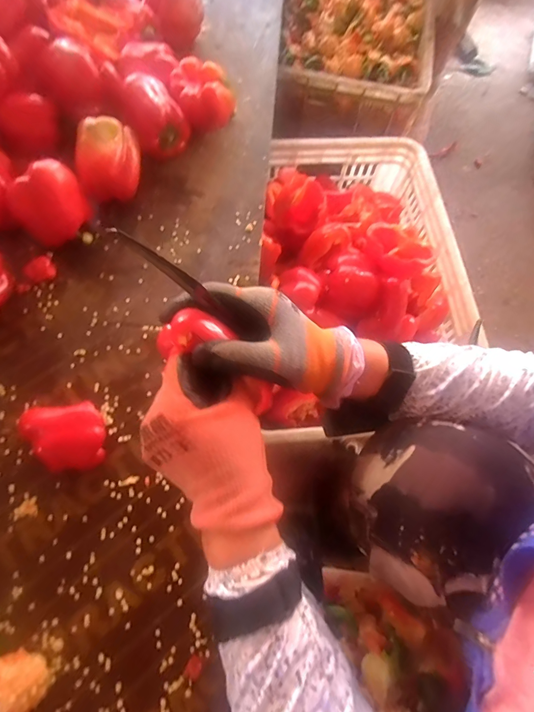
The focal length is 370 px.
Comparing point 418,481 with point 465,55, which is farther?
point 465,55

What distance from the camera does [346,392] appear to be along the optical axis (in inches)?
12.20

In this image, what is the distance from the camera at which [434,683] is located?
0.39m

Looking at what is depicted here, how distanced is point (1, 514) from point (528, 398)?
1.592 ft

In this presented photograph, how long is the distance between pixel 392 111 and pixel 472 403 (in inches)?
27.56

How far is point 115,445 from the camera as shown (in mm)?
392

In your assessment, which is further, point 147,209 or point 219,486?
point 147,209

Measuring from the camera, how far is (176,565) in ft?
1.16

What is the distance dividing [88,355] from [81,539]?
0.630 ft

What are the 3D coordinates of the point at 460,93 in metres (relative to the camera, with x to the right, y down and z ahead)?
(0.573, -0.778, 1.112)

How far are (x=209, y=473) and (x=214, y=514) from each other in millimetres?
27

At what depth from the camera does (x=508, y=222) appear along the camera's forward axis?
3.228 feet

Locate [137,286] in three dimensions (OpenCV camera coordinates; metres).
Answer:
(-0.160, -0.086, 0.462)

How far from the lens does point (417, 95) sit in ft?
2.37

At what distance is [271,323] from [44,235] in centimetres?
32.9

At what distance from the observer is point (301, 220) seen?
603 mm

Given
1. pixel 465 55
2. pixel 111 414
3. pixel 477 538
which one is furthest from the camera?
pixel 465 55

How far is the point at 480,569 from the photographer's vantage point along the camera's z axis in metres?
0.25

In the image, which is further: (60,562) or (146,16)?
(146,16)

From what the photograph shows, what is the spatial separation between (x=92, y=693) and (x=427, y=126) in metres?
1.31

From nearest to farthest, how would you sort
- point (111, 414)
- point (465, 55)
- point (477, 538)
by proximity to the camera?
point (477, 538)
point (111, 414)
point (465, 55)

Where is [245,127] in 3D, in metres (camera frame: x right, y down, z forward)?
(-0.033, -0.349, 0.575)

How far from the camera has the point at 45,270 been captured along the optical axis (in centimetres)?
45.2
